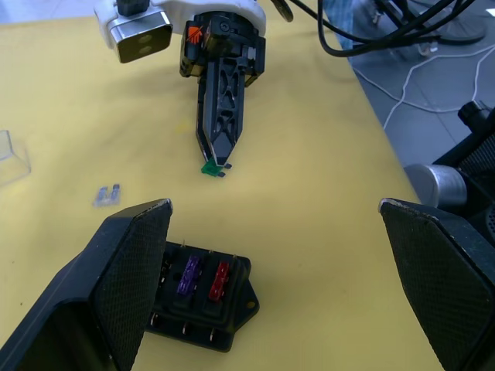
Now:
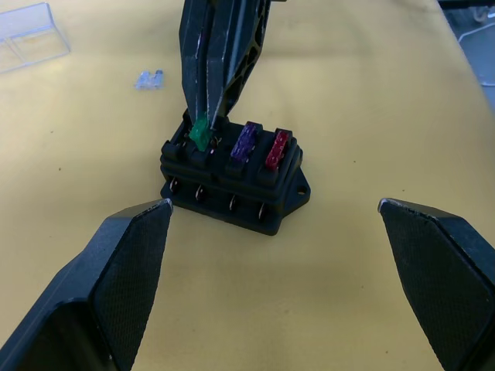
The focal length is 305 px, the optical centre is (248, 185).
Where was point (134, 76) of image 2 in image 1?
[93, 193]
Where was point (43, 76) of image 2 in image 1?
[6, 201]
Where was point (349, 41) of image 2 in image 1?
[288, 135]
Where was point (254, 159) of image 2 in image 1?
[201, 286]
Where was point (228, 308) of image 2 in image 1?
out of view
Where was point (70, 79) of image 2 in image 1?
[32, 202]
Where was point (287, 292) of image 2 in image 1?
out of view
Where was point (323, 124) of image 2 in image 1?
[268, 227]
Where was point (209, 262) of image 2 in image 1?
out of view
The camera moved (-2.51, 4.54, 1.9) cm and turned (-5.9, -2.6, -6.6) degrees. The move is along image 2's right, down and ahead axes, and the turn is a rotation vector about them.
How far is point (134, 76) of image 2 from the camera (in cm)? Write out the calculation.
In image 1: (93, 193)
Lens distortion: small
With the camera's turn undone = (93, 193) rotated by (5.9, 2.6, 6.6) degrees = (111, 145)
Shift in y = 145 − 76 = 69 px
Pixels from centre = 145 − 185 = -40 px
Depth = (focal length × move down − pixels from centre × move ahead) / shift = (305 × 4.54 − (-40) × 1.9) / 69 = (1384.7 − (-76)) / 69 = 1460.7 / 69 = 21.2 cm
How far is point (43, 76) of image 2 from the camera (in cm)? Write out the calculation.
In image 1: (6, 201)
Lens distortion: too large to triangulate
Depth ≈ 21.4 cm
